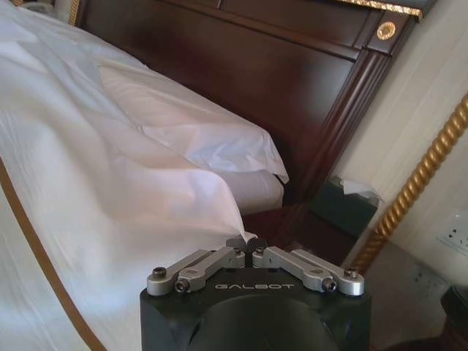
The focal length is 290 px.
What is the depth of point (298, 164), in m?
0.891
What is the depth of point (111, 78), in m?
0.766
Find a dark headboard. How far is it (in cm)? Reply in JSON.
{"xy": [300, 67], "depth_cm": 88.5}
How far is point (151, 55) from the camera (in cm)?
134.5
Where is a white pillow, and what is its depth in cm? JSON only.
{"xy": [213, 138], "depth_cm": 63.6}
